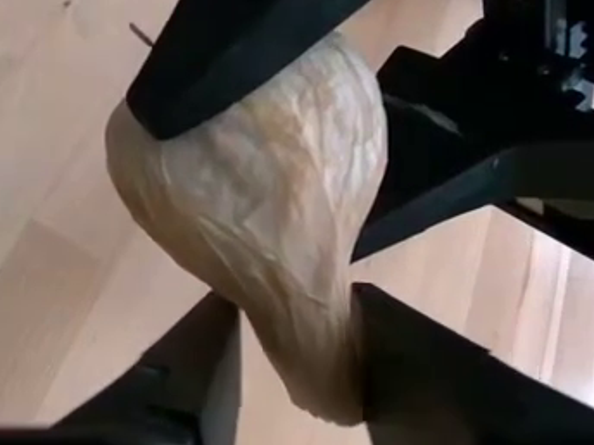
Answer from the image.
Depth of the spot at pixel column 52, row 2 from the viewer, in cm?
28.7cm
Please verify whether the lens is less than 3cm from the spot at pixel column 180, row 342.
No
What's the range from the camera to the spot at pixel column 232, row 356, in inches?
3.3in
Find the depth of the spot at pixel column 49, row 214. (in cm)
26.2cm
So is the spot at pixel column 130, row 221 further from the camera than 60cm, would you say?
No
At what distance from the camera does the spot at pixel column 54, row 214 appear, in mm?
264mm
